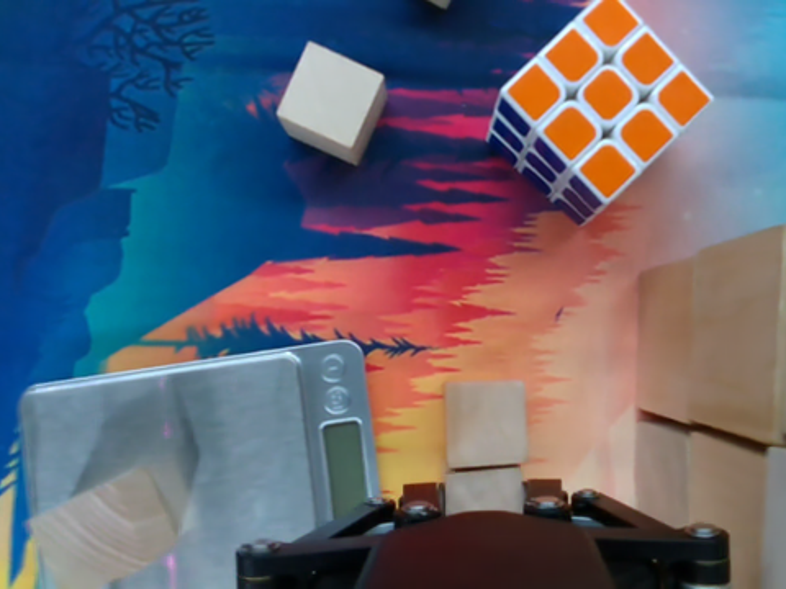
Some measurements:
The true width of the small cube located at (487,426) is 0.029 metres.
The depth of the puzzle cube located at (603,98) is 0.259 metres.
